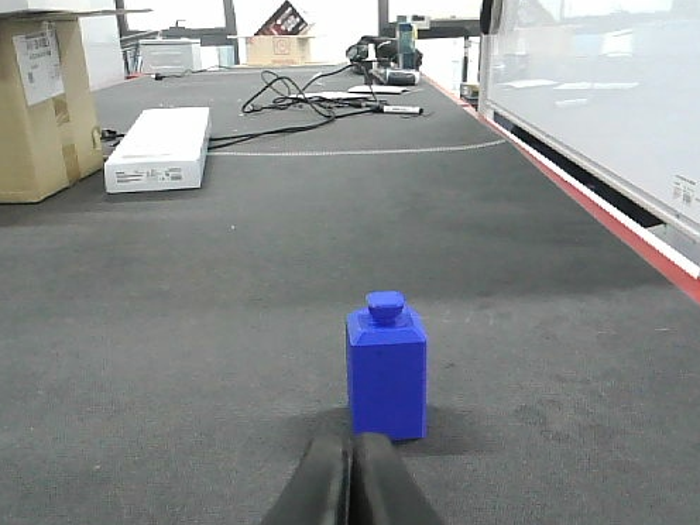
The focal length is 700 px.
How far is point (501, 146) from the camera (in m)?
1.333
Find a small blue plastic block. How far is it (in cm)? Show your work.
Position in the image: (385, 332)
Endpoints: (347, 365), (425, 365)
Size in pixels = 425 - 347 = 78 px
Actual size ≈ 4.7 cm
Distance = focal length · actual size / size in pixels = 700 · 4.7 / 78 = 42.2 cm
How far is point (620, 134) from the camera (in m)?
0.919
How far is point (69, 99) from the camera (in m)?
1.122
